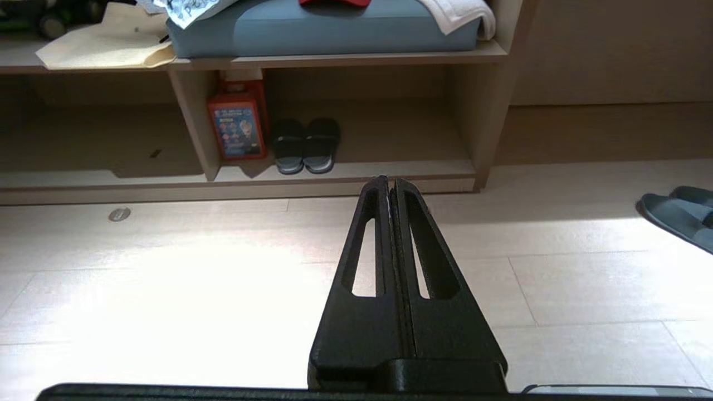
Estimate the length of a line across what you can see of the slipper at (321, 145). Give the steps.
Physical size ≈ 10.0 cm
Edge pixels: (304, 143), (336, 148)
Size in the image = √((336 - 304)² + (148 - 143)²) = 32 px
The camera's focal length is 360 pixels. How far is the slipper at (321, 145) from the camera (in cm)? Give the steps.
Depth = focal length × physical size / size in the image = 360 × 10.0 / 32 = 112.5 cm
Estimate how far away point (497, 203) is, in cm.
109.7
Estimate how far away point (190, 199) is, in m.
1.105
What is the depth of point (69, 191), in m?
1.068
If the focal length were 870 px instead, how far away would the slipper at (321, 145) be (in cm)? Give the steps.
Depth = focal length × physical size / size in the image = 870 × 10.0 / 32 = 271.9 cm
